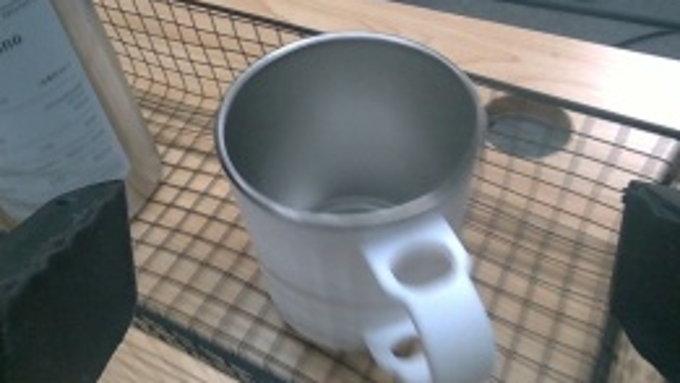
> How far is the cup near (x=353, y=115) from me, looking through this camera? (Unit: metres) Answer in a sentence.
Along the camera's viewing axis, the cup near (x=353, y=115) is 0.232 metres out.
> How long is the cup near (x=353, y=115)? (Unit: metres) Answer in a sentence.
The real-world length of the cup near (x=353, y=115) comes to approximately 0.116 metres.
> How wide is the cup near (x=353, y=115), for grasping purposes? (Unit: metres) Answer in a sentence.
From the image, the width of the cup near (x=353, y=115) is estimated at 0.068 metres.
